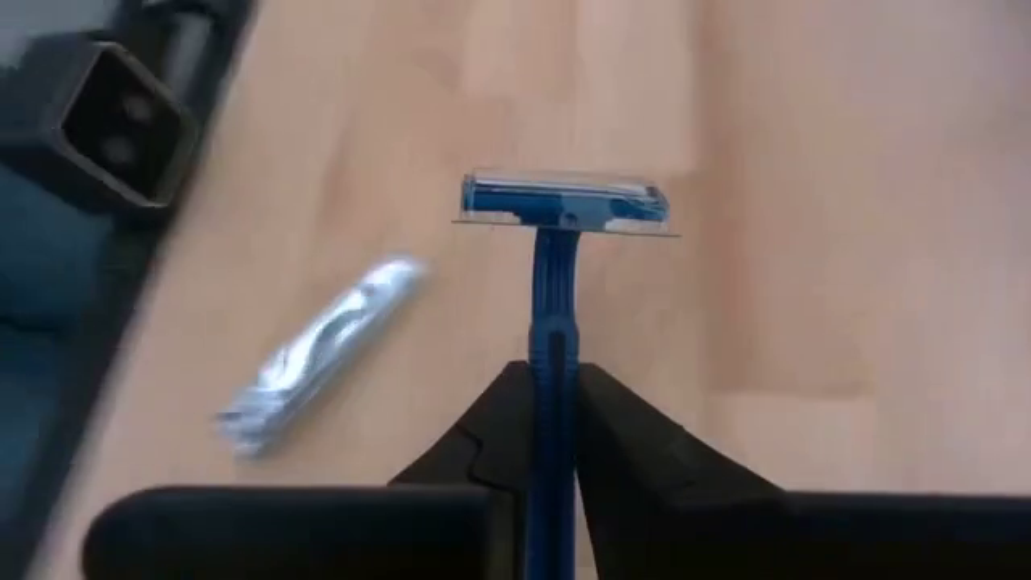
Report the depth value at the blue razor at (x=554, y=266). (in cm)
approx. 10.1cm
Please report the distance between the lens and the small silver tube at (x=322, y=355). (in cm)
approx. 16.3cm
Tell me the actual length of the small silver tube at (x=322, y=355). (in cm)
approx. 7.8cm
